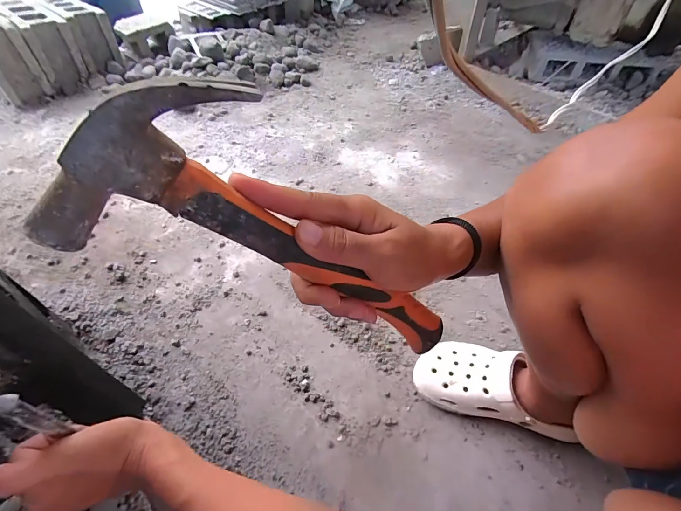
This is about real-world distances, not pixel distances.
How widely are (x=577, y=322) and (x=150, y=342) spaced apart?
25.64 inches

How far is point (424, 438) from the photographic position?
19.80 inches

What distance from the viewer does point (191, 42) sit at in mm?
1315

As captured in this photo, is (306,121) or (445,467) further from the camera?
(306,121)

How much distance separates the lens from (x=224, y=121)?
1103 mm

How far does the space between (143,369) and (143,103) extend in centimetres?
58.6

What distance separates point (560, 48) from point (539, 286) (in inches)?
53.25

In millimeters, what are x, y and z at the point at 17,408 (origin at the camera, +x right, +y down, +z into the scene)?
(-197, 93, 215)

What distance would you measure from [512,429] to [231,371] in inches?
17.47

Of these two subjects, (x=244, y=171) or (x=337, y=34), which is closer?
(x=244, y=171)

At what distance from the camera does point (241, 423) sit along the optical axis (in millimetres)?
545

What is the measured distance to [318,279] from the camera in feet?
0.757

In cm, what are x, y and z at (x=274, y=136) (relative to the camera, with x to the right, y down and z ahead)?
(-19.7, -35.6, 105.4)

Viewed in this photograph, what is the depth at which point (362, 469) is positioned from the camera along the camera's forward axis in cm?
48.8

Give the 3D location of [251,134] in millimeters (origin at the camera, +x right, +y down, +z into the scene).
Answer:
(-268, -366, 1065)

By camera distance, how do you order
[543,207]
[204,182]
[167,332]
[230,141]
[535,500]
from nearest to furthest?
[204,182]
[543,207]
[535,500]
[167,332]
[230,141]

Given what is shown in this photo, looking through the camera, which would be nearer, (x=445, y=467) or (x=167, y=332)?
(x=445, y=467)

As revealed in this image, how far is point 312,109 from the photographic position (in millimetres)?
1154

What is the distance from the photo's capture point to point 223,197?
0.177 meters

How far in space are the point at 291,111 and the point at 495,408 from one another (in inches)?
40.27

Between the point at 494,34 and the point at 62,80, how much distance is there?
5.006 feet

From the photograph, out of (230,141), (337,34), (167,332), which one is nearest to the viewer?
(167,332)

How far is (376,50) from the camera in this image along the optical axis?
147.7 centimetres
